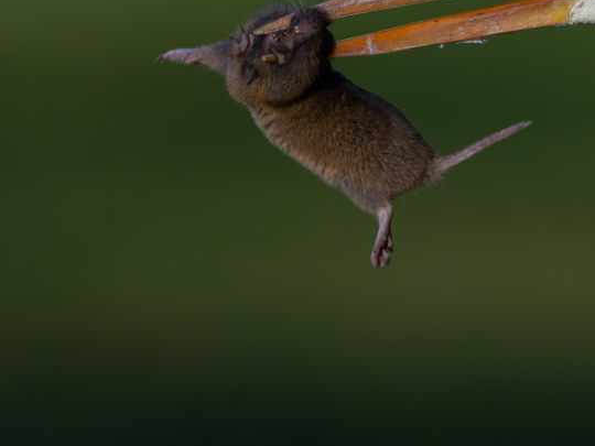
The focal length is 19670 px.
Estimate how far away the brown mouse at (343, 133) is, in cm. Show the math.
Edges: (163, 53), (384, 267)
Real span ~ 15.4 cm
Span in the image = sqrt((384 - 163)**2 + (267 - 53)**2) = 308 px
Distance from the camera = focal length * real span / span in the image = 19670 * 15.4 / 308 = 983.5 cm
